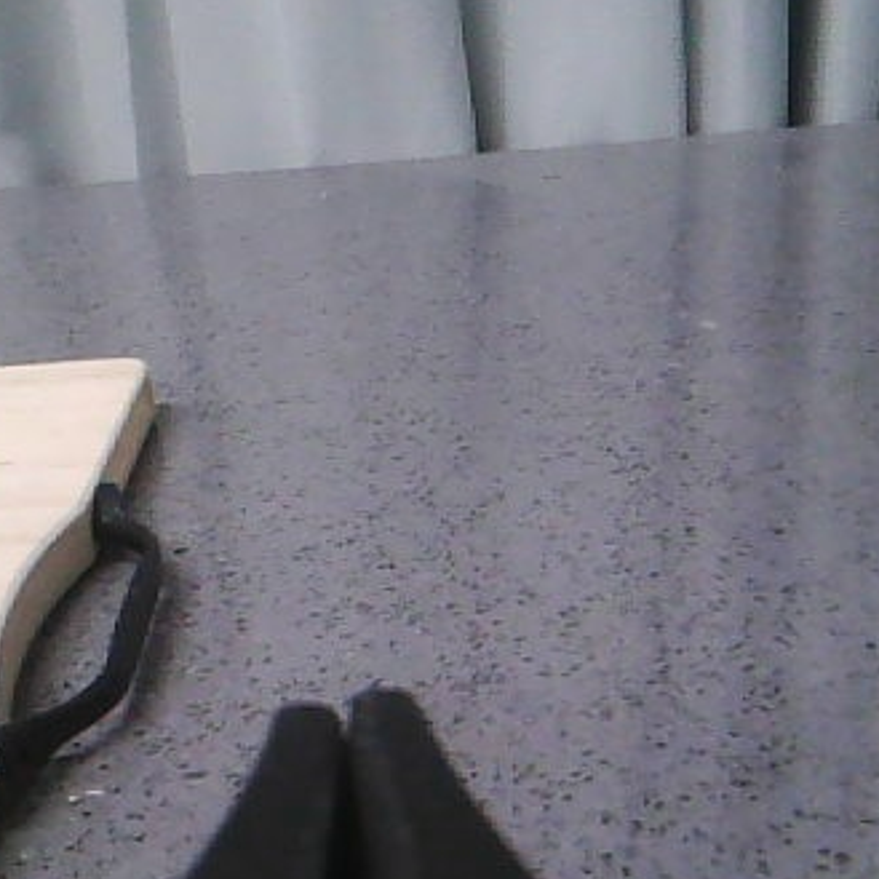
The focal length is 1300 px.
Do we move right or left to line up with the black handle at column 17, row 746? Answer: Left, I think.
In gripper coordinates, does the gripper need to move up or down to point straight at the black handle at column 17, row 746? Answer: Go down.
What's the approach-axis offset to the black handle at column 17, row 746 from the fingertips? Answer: It's 10.9 cm.
